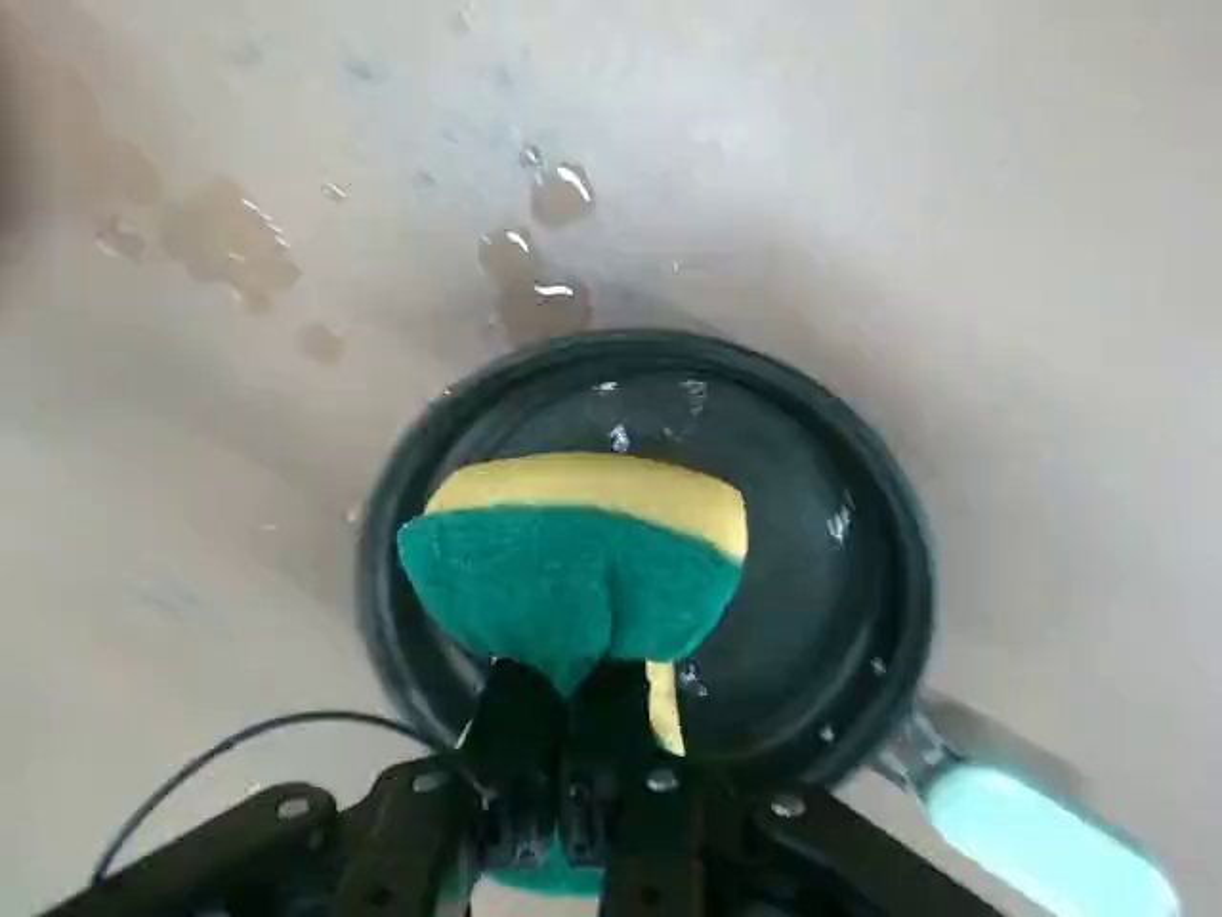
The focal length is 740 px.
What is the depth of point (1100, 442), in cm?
20.7
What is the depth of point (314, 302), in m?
0.221
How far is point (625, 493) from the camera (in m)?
0.144
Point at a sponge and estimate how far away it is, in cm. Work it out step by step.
Position in the image: (562, 562)
Edges: (532, 665), (604, 456)
Apparent span = sqrt((604 - 532)^2 + (665 - 456)^2) = 221 px
Real span: about 4.4 cm
Distance = focal length * real span / apparent span = 740 * 4.4 / 221 = 14.7 cm
